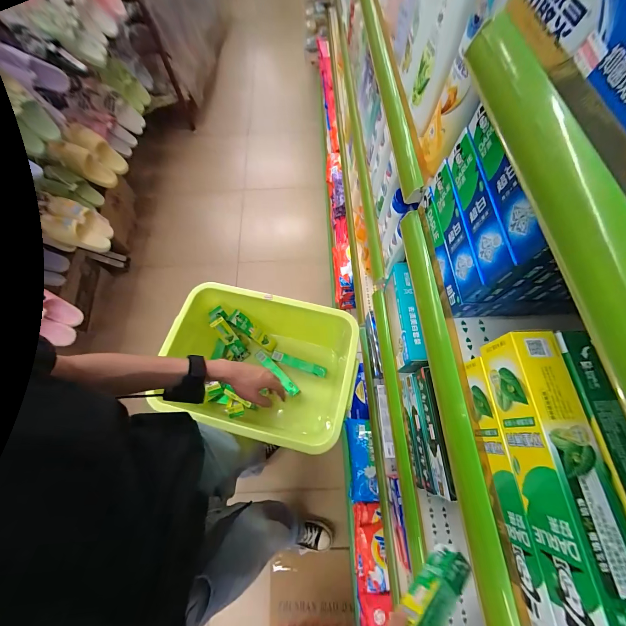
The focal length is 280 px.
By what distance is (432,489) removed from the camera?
478 millimetres

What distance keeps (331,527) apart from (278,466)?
0.329m

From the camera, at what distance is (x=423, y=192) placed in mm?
444

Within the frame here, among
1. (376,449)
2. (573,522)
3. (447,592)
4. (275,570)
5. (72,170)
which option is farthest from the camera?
(72,170)

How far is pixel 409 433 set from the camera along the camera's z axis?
57.4 centimetres

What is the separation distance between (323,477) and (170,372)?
107.2cm

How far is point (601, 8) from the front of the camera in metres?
0.172

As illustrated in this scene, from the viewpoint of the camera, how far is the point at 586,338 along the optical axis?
0.876ft

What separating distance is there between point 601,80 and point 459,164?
0.623 ft

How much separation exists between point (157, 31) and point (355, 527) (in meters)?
3.009

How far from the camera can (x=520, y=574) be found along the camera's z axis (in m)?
0.262

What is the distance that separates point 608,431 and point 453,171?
32.1 cm

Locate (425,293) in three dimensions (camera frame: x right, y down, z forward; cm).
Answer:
(21.6, -3.7, 53.9)

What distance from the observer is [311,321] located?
962 millimetres

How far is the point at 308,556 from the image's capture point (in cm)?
119.8

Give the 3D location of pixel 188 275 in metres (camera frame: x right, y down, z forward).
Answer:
(-0.781, -0.235, 1.766)

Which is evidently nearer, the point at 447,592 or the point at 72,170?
the point at 447,592

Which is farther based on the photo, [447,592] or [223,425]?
[223,425]

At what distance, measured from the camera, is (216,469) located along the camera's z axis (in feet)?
1.668

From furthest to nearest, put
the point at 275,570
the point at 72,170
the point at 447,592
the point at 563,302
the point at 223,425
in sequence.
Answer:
the point at 72,170, the point at 275,570, the point at 223,425, the point at 447,592, the point at 563,302

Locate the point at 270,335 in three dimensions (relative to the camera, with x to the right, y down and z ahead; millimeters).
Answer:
(-150, 79, 992)

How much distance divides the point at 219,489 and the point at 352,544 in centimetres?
78.6

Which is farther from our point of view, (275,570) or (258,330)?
(275,570)
